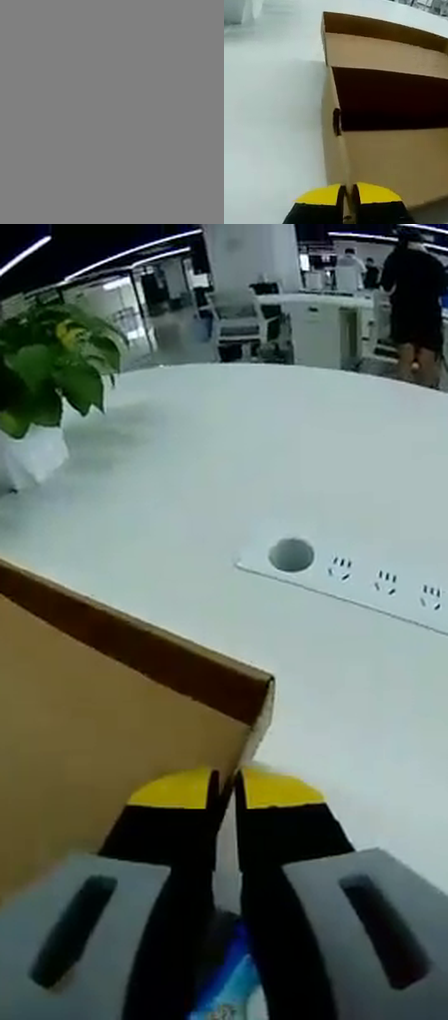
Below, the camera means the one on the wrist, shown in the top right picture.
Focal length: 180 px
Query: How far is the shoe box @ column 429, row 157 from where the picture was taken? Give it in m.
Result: The shoe box @ column 429, row 157 has a depth from the camera of 0.227 meters.
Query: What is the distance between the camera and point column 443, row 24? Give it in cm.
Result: Along the camera's viewing axis, point column 443, row 24 is 85.1 centimeters out.
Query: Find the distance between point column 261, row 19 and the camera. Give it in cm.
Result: In this image, the depth of point column 261, row 19 is roughly 45.9 centimeters.
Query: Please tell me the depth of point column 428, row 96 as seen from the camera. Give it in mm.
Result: The distance from the camera to point column 428, row 96 is 242 millimeters.
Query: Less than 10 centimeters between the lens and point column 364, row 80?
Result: no
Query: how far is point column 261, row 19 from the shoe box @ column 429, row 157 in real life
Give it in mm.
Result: Taking depth into account, the shoe box @ column 429, row 157 and point column 261, row 19 are 543 millimeters apart.
